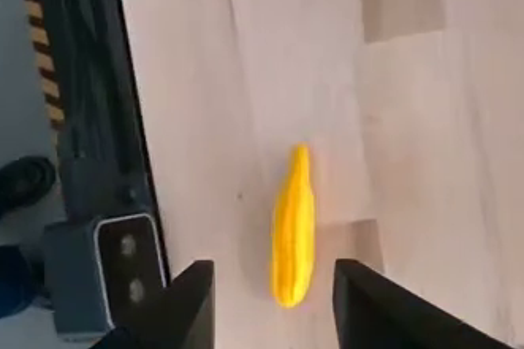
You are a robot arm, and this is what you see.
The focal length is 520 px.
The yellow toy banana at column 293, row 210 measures 1.6 cm across.
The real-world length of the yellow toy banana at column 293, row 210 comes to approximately 6.7 cm.
